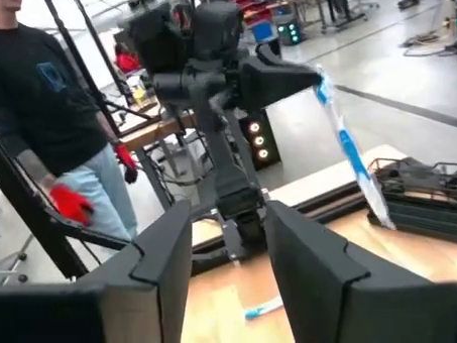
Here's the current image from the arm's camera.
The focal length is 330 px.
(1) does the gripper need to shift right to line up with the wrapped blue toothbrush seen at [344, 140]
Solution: yes
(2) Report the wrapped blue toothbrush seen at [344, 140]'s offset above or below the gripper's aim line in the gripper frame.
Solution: down 0.043 m
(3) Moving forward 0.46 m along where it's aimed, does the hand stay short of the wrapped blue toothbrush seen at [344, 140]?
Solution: no
